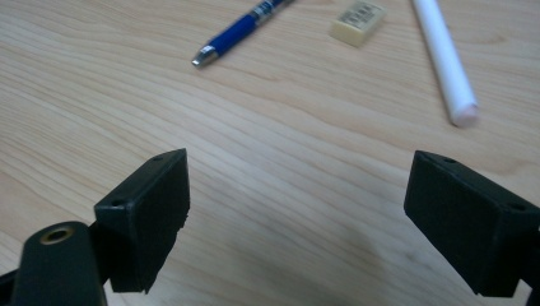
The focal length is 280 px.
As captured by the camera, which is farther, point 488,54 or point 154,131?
point 488,54

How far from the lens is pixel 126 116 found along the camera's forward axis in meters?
0.161

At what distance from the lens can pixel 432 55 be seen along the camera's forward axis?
0.557 ft

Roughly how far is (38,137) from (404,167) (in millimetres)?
199

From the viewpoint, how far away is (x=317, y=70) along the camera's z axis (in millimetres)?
174

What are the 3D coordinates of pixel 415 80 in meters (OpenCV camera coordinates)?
(0.088, -0.043, 0.165)

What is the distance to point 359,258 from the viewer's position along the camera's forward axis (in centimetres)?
11.4

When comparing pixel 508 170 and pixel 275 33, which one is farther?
pixel 275 33

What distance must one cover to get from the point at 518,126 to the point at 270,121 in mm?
131

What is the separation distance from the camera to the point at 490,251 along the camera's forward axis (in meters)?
0.064

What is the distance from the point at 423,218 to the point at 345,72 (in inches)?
4.34

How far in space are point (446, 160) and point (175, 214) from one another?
84 millimetres

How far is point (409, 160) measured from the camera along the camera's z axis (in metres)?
0.137

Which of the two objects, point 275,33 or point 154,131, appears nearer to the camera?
point 154,131

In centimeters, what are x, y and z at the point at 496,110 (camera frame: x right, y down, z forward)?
(12.4, -2.3, 15.0)

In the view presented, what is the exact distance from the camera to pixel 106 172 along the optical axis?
0.464 ft

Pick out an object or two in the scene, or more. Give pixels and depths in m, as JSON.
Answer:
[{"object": "white pen", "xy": [443, 60], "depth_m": 0.161}, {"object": "table", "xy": [287, 158], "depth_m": 0.141}, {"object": "blue pen", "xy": [238, 31], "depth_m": 0.186}, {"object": "small cream eraser", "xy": [357, 21], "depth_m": 0.179}]

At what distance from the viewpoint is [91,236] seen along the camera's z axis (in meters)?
0.060
